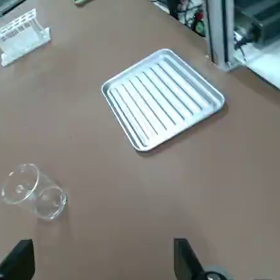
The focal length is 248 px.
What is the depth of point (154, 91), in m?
0.565
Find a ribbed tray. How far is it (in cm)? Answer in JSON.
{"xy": [163, 100], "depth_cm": 53.8}
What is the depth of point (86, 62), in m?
0.752
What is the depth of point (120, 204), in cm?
43.9
